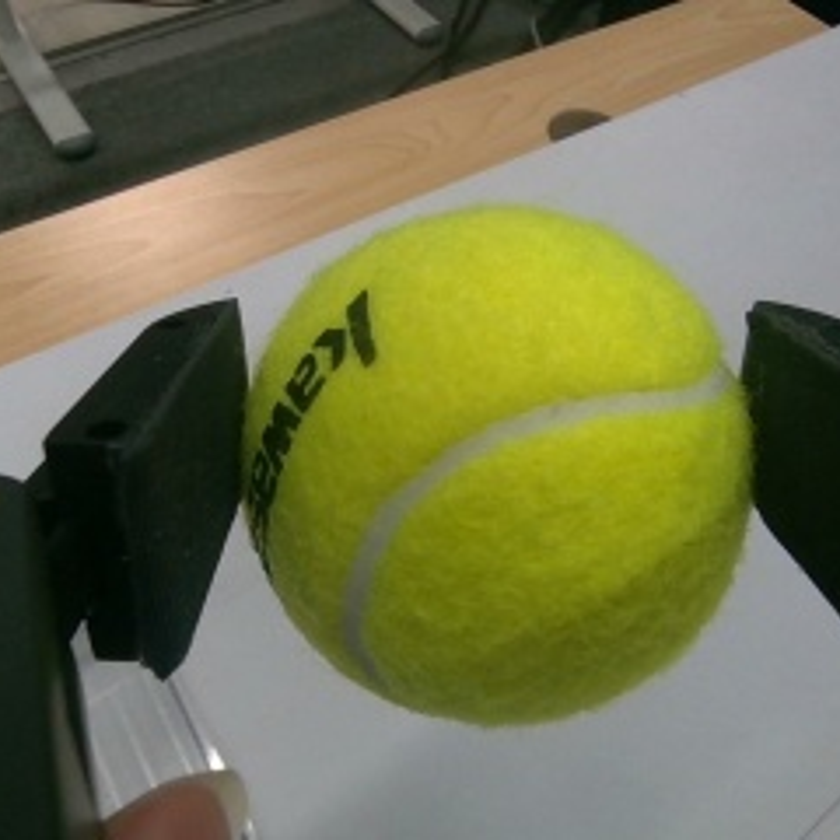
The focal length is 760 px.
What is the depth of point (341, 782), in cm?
22.6
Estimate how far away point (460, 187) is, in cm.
38.9
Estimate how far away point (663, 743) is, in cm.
24.3
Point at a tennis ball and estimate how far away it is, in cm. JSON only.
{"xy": [498, 421], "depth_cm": 6.7}
